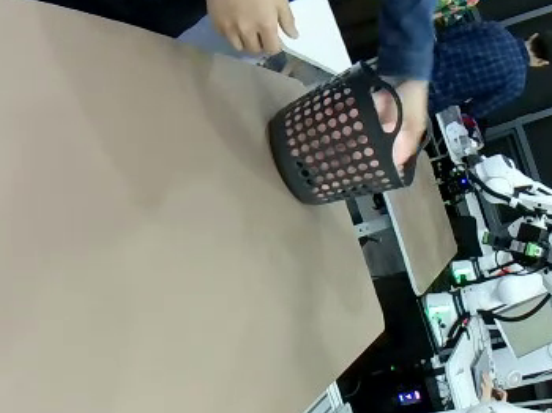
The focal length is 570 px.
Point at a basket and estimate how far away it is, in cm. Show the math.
Position in the image: (338, 137)
Opposite edges: (323, 83), (354, 196)
Size in the image = sqrt((354 - 323)^2 + (196 - 83)^2) = 117 px
True size: about 20.7 cm
Depth = focal length * true size / size in the image = 570 * 20.7 / 117 = 100.8 cm
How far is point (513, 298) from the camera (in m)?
2.064
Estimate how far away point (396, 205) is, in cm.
210.2
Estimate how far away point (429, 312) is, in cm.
215.5
